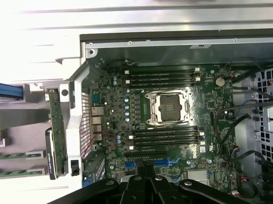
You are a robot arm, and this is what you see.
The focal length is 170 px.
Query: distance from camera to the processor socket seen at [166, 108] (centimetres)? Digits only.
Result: 36
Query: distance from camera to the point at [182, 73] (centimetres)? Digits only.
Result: 36
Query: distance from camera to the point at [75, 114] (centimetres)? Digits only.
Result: 22
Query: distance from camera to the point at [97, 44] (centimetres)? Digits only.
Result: 21
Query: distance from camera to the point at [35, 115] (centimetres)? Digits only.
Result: 33
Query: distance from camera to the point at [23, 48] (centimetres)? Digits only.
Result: 38
